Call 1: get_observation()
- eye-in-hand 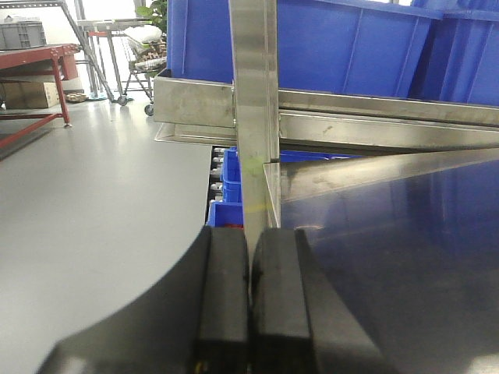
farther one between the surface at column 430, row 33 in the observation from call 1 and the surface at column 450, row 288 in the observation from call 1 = The surface at column 430, row 33 in the observation from call 1.
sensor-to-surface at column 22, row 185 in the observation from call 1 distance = 2.290 metres.
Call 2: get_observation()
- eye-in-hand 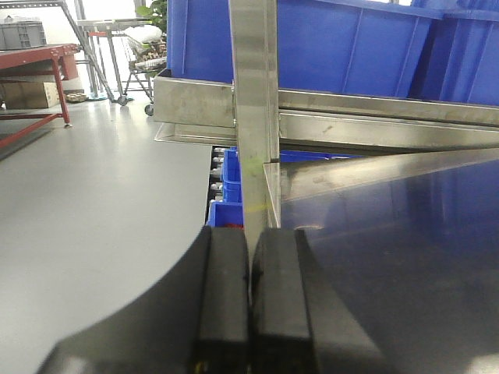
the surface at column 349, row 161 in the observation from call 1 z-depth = 0.560 metres.
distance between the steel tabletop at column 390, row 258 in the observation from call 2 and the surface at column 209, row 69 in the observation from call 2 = 0.449 metres.
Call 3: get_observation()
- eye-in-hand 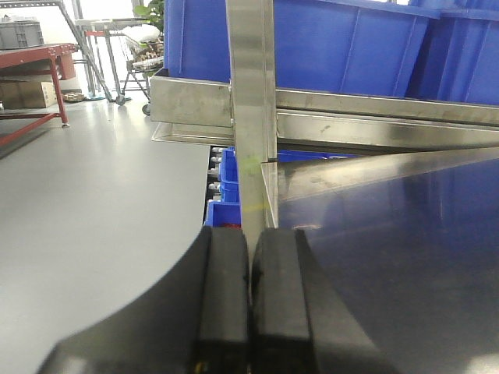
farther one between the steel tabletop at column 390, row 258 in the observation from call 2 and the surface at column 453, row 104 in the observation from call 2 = The surface at column 453, row 104 in the observation from call 2.
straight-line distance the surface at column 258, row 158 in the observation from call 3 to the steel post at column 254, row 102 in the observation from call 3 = 0.086 metres.
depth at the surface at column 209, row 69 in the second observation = 0.660 metres.
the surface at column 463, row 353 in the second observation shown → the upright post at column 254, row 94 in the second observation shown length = 0.401 metres.
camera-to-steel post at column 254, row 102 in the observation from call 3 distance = 0.549 metres.
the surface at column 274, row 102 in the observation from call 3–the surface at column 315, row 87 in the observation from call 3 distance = 0.161 metres.
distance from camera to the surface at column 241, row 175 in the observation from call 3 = 0.585 metres.
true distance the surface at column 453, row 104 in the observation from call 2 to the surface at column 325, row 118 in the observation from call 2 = 0.221 metres.
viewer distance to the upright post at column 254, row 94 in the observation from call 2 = 0.546 metres.
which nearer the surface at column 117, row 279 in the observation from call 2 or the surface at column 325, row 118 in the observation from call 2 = The surface at column 325, row 118 in the observation from call 2.
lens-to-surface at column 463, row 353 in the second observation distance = 0.228 metres.
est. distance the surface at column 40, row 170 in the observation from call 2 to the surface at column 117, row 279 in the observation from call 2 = 1.448 metres.
